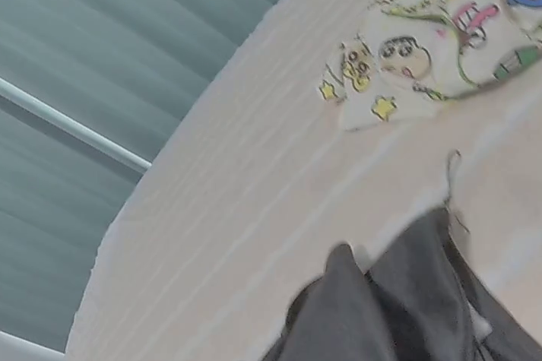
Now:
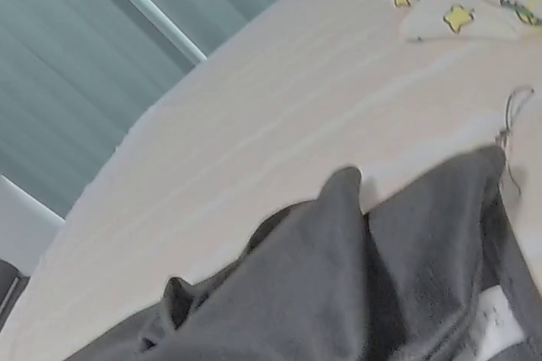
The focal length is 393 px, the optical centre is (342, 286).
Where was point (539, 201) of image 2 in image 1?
[484, 245]
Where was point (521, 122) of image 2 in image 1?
[458, 184]
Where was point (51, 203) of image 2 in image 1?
[41, 339]
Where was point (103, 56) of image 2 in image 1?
[52, 187]
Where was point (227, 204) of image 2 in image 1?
[245, 304]
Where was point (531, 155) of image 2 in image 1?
[470, 210]
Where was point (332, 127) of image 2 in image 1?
[313, 220]
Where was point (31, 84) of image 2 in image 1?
out of view
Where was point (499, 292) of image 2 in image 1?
[479, 318]
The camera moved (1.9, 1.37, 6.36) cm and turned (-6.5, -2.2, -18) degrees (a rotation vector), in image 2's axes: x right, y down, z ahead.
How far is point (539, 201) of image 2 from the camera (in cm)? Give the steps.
Same point in image 1: (484, 245)
Lens distortion: too large to triangulate
Estimated depth ≈ 13.2 cm
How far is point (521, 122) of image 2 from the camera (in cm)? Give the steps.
Same point in image 1: (458, 184)
Lens distortion: too large to triangulate
Estimated depth ≈ 15.7 cm
